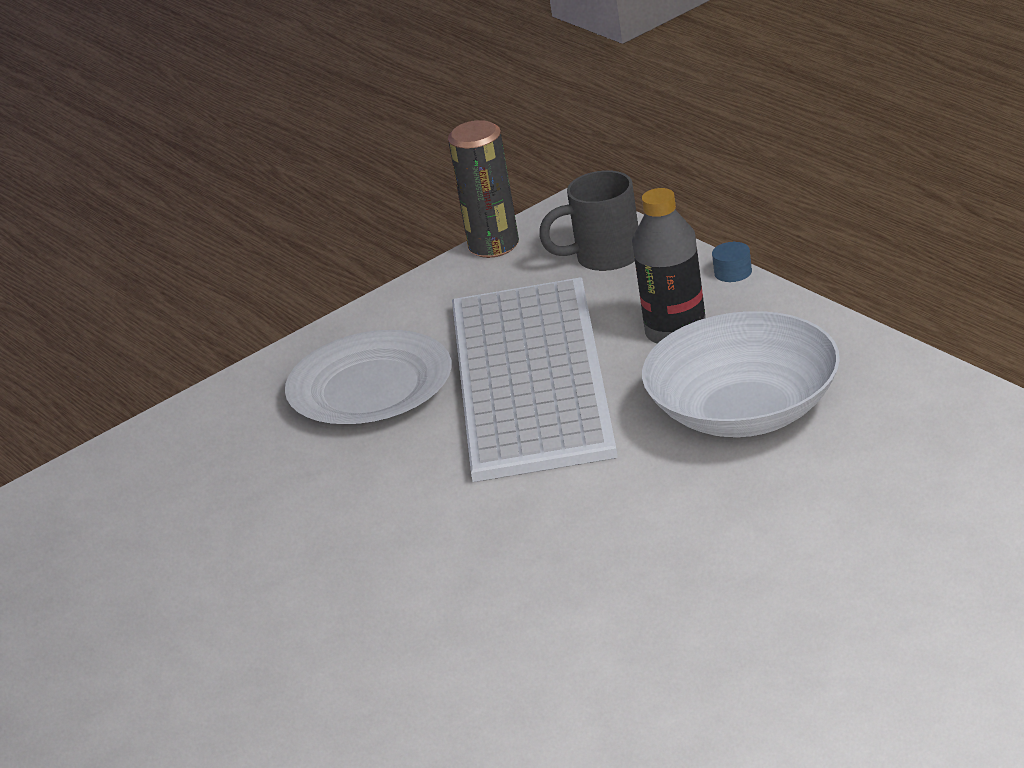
Say the depth of the spot at pixel <499, 367>. Measure in metres. Reply in plain English.
Somewhere near 2.29 meters.
How far is the plate at <368, 376> from where the picture was taken, in metres? Reply in plain English.
Its depth is about 2.34 meters.
Please report the distance between the lens and the spot at pixel <672, 202>. Measure in metres. Reply in plain English.
Roughly 2.25 meters from the viewpoint.
Measure the bottle at <666, 267> to the can at <483, 188>, straight line. Measure in metres. Reply in plain English.
I'd say 0.27 meters.
Can you tell me which is farther away, the can at <483, 188> or the spot at pixel <156, 311>? Reply in plain English.
The spot at pixel <156, 311> is further away.
Could you estimate how far the spot at pixel <942, 476> is from the camera, in metres? Reply in plain English.
The depth is 2.08 meters.
the camera and the bowl at <741, 372> more than 1 meter apart? Return a boolean.
true
What's the extra depth of the spot at pixel <642, 166> beyond the bottle at <666, 267>, in metres? Reply in plain English.
2.16 meters more distance.
